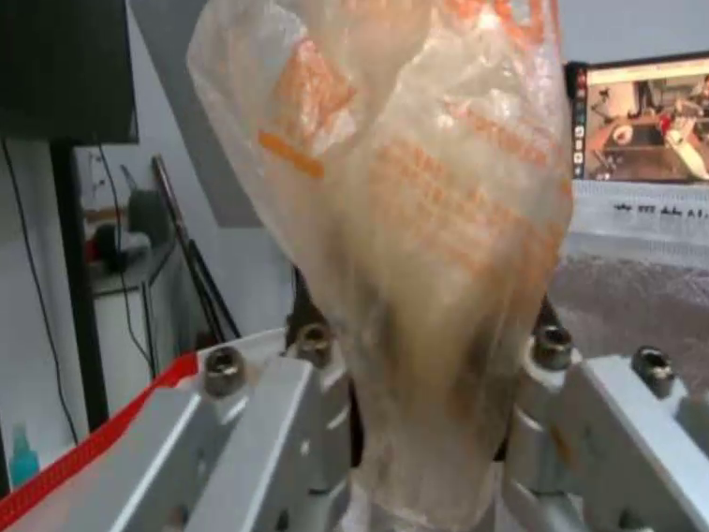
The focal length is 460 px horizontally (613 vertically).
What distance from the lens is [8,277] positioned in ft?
3.089

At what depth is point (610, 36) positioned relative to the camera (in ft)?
9.750

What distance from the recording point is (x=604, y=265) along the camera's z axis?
8.82 inches

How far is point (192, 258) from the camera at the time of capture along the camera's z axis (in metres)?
2.576

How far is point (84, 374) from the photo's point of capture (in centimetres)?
124.1

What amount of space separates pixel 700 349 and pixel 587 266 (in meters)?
0.055

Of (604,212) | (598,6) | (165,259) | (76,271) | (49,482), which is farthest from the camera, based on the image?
(598,6)

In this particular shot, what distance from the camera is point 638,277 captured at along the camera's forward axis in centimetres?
21.6

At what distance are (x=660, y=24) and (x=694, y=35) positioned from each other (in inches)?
11.46

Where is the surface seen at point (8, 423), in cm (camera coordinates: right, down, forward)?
(-66.9, 22.9, 90.6)

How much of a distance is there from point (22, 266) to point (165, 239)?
1.428m

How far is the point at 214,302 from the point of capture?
9.094 feet

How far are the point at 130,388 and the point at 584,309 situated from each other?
179.2cm

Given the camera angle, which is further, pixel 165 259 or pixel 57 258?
pixel 165 259

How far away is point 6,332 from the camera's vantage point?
3.012 ft

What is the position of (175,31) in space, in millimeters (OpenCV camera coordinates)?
(-577, -570, 1465)

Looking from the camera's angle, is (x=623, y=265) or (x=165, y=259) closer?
(x=623, y=265)

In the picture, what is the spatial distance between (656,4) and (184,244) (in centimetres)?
330.0

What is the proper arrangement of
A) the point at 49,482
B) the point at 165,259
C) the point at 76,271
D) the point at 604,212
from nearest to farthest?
the point at 49,482 < the point at 604,212 < the point at 76,271 < the point at 165,259

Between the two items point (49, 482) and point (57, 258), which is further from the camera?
point (57, 258)

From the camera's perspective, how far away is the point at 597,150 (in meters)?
1.147

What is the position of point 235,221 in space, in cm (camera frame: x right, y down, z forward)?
(-46.3, -13.2, 179.4)

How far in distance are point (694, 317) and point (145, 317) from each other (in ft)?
5.984
